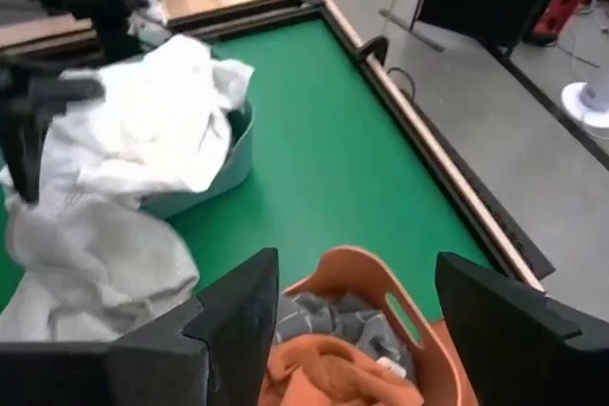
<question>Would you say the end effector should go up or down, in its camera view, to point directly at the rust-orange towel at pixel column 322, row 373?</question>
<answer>Down.</answer>
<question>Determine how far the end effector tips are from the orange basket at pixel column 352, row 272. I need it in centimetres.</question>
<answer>~29.3cm.</answer>
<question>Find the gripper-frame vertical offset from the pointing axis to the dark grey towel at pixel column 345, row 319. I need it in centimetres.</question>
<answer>19.1cm down.</answer>
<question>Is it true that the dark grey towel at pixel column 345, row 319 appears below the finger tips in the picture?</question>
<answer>Yes.</answer>
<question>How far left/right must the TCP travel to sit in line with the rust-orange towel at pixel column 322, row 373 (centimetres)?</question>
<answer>1.5cm left.</answer>
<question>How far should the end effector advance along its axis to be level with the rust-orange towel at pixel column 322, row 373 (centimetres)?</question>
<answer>~15.9cm.</answer>
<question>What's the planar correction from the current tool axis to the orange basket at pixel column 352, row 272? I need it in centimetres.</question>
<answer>1.6cm right / 15.3cm down.</answer>
